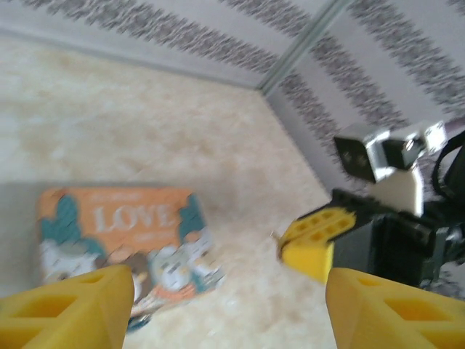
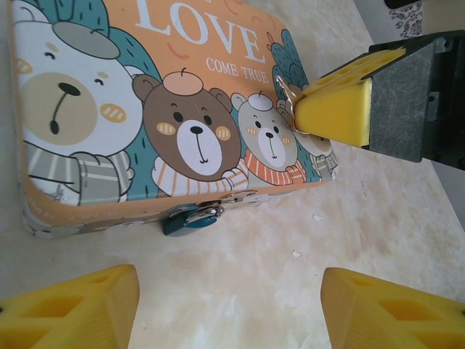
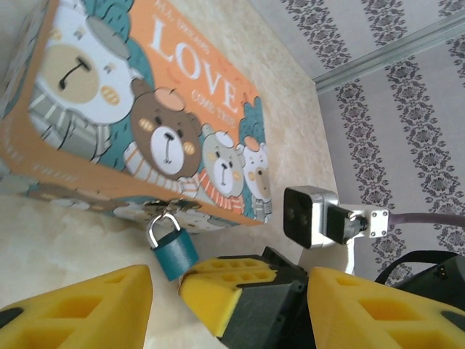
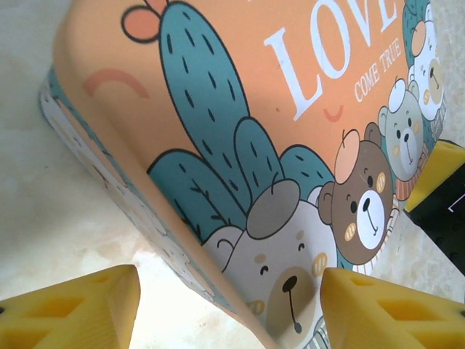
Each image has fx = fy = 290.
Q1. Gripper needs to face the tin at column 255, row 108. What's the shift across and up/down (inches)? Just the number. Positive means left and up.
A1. [-0.2, 2.2]

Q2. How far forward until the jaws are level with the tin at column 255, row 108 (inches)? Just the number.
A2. 0.2

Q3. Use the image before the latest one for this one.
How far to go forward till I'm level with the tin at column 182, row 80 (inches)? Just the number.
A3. 4.5

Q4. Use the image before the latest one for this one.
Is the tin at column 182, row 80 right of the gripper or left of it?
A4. left

